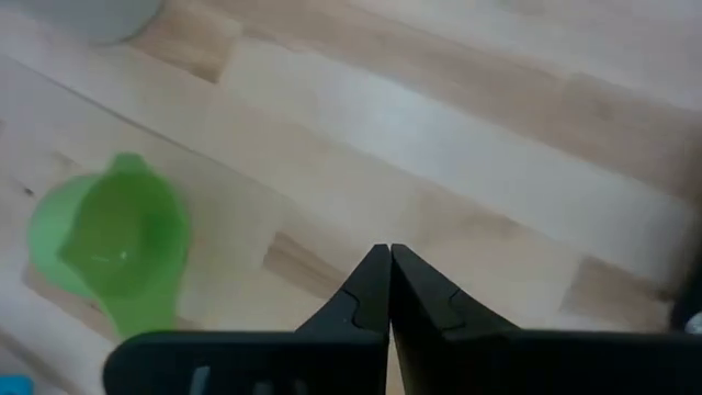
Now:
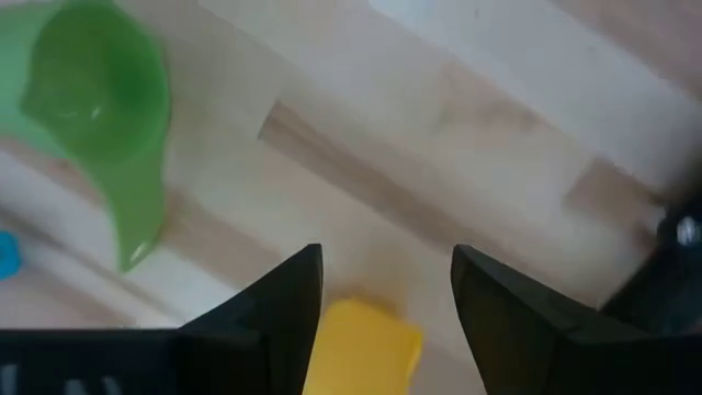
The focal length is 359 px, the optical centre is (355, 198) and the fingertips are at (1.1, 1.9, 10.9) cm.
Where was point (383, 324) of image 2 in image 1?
out of view
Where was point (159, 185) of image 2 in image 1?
[171, 314]
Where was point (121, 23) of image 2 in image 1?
[155, 183]
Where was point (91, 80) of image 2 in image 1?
[124, 229]
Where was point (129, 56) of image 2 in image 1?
[158, 207]
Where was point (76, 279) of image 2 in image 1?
out of view
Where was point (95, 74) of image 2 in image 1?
[129, 224]
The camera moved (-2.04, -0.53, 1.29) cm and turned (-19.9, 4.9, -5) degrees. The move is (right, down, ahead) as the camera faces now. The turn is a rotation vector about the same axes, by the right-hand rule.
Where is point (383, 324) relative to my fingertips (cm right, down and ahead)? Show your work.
Same point in image 1: out of view, so can't triangulate
Estimated depth ≈ 19.9 cm
Right of the camera = (x − centre x) × depth ÷ focal length = (383 − 355) × 19.9 ÷ 359 = 1.6 cm
Down from the camera = (y − centre y) × depth ÷ focal length = (324 − 198) × 19.9 ÷ 359 = 7.0 cm
From the fingertips = (right, down, depth) − fingertips = (1.6, 7.0, 19.9) − (1.1, 1.9, 10.9) = (0.5, 5.1, 9.0) cm
Between the fingers? no
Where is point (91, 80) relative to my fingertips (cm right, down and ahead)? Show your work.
Same point in image 1: (124, 229)
Lens distortion: small
Without the rotation = (124, 229) rotated by (19.9, -4.9, 5) degrees = (70, 76)
Shift in x = 70 − 91 = -21 px
Pixels from centre = 70 − 355 = -285 px
Depth = (focal length × move right − pixels from centre × move ahead) ÷ shift = (359 × (-2.04) − (-285) × 1.29) ÷ (-21) = (-732.36 − (-367.65)) ÷ (-21) = -364.71 ÷ (-21) = 17.4 cm
Right of the camera ≈ -13.0 cm
Down from the camera ≈ -5.8 cm
From the fingertips = (right, down, depth) − fingertips = (-13.0, -5.8, 17.4) − (1.1, 1.9, 10.9) = (-14.1, -7.7, 6.5) cm
Between the fingers? no
